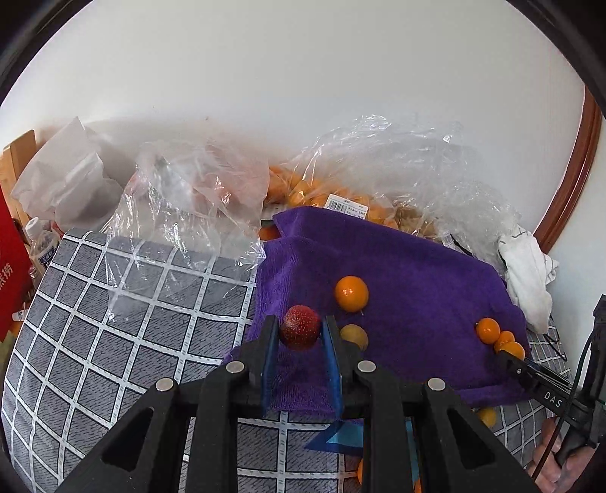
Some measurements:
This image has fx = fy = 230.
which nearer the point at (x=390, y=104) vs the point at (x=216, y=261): point at (x=216, y=261)
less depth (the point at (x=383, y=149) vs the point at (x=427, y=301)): point at (x=427, y=301)
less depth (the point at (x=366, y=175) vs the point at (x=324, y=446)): point at (x=324, y=446)
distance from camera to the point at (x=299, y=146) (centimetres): 33.9
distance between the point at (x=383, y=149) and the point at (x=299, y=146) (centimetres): 13.2
